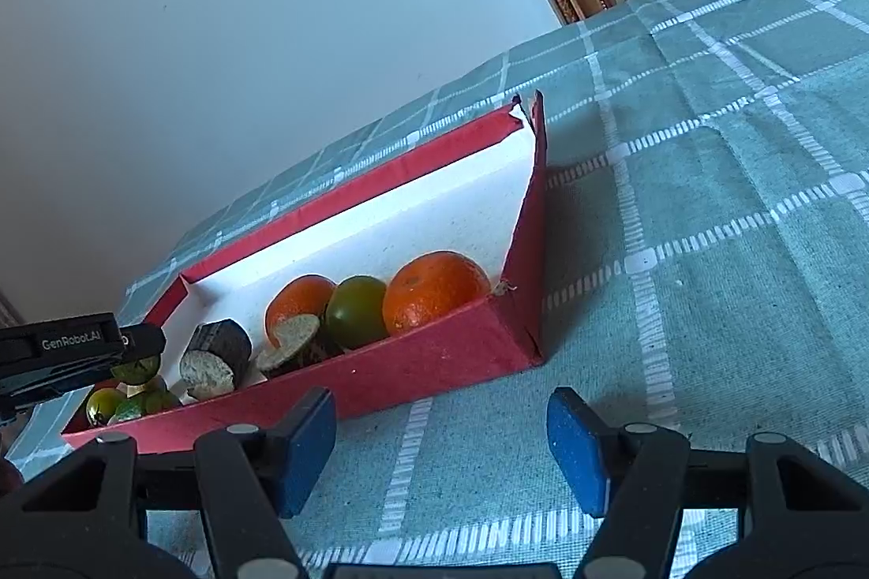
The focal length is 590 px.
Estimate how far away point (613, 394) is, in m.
0.174
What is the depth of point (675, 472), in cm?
7.8
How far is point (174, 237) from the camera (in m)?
1.020
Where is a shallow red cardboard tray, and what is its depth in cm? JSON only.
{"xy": [485, 340], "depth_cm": 20.0}
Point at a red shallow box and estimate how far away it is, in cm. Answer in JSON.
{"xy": [468, 191], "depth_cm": 36.0}
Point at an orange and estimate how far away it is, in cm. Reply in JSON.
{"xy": [437, 283], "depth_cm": 22.5}
